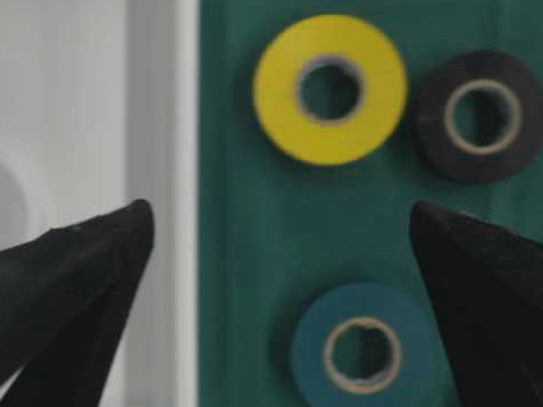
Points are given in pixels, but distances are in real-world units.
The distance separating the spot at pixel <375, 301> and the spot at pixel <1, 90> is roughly 22.2 centimetres.
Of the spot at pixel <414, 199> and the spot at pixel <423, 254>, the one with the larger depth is the spot at pixel <414, 199>.
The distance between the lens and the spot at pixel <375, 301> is 35.7 centimetres.
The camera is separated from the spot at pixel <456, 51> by 37.7 centimetres.
